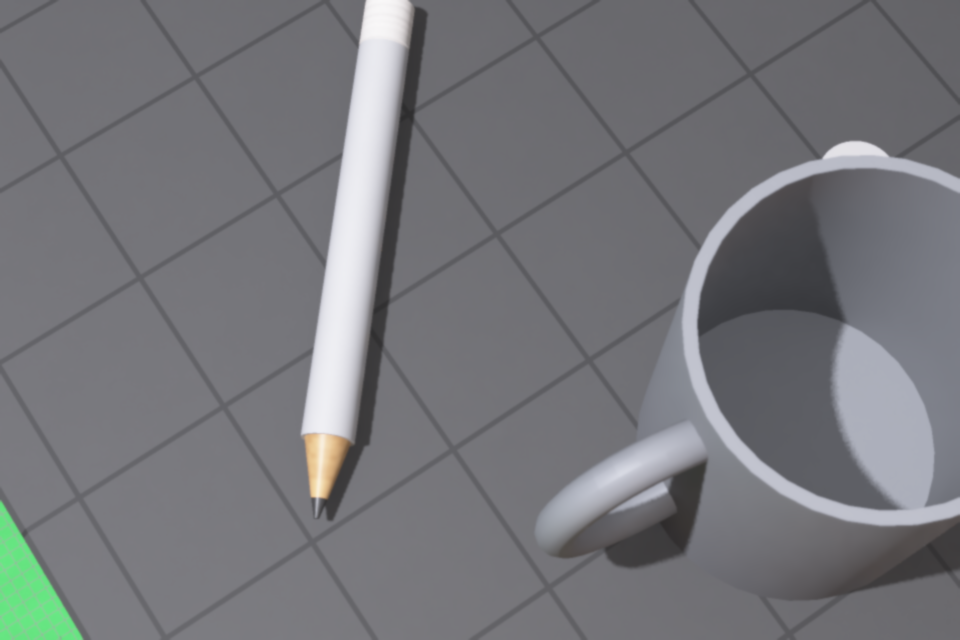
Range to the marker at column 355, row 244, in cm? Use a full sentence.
The depth at the marker at column 355, row 244 is 42.4 cm.
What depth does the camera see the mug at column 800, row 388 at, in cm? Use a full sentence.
The mug at column 800, row 388 appears at a camera distance of 42.2 cm.
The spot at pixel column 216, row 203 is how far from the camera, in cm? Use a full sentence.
In camera coordinates, the spot at pixel column 216, row 203 has a depth of 44.3 cm.
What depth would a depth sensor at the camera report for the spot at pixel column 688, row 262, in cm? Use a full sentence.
The photo places the spot at pixel column 688, row 262 at a depth of 43.8 cm.
